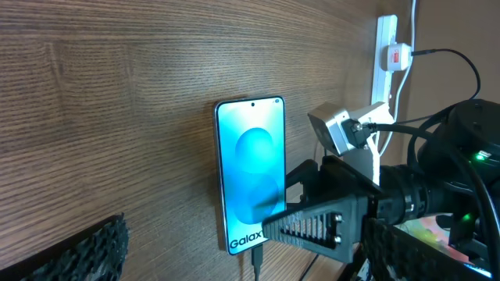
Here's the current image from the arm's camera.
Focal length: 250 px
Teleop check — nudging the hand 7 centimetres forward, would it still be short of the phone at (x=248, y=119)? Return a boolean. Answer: True
